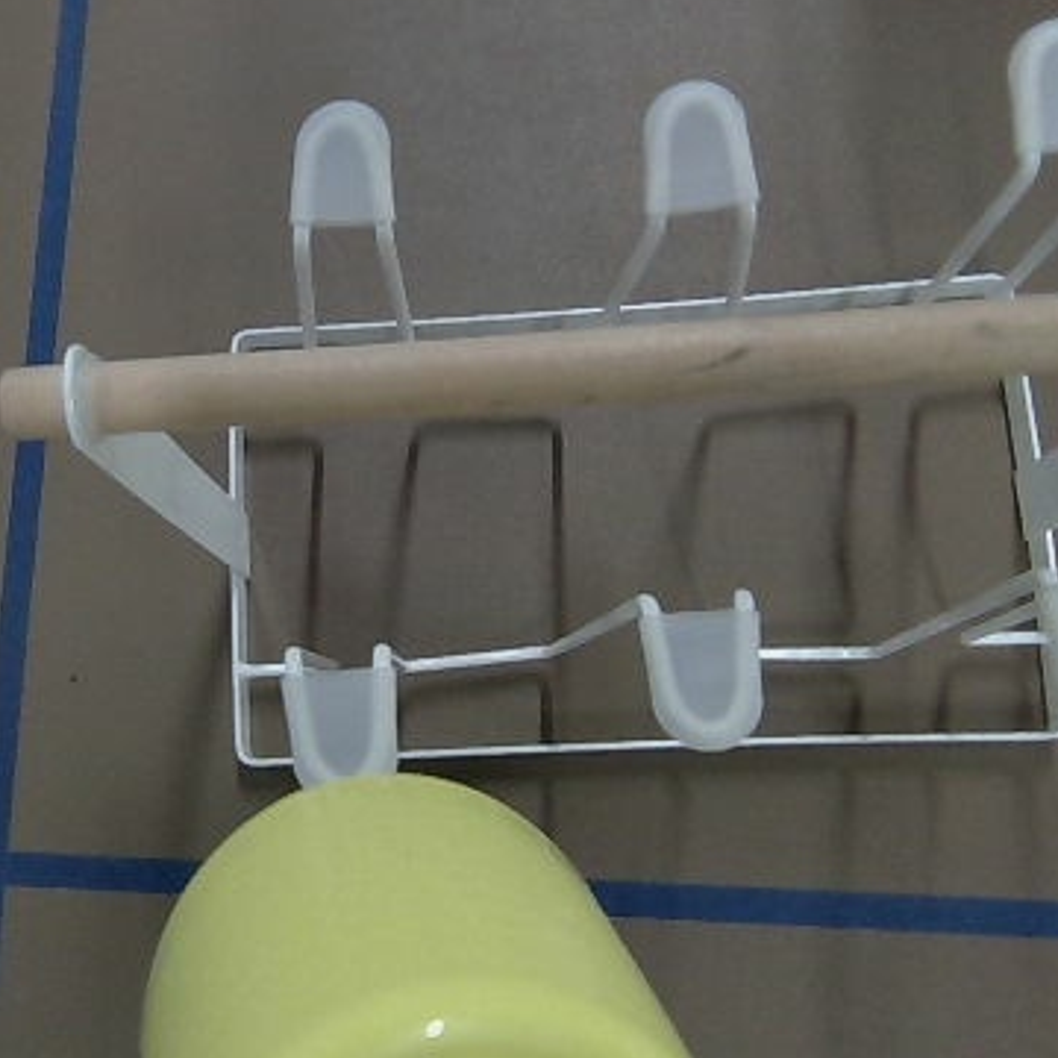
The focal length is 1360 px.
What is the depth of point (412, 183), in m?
0.432
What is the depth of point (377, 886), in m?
0.156
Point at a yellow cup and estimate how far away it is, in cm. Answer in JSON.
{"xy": [407, 1030], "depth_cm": 13.2}
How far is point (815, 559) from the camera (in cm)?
39.1
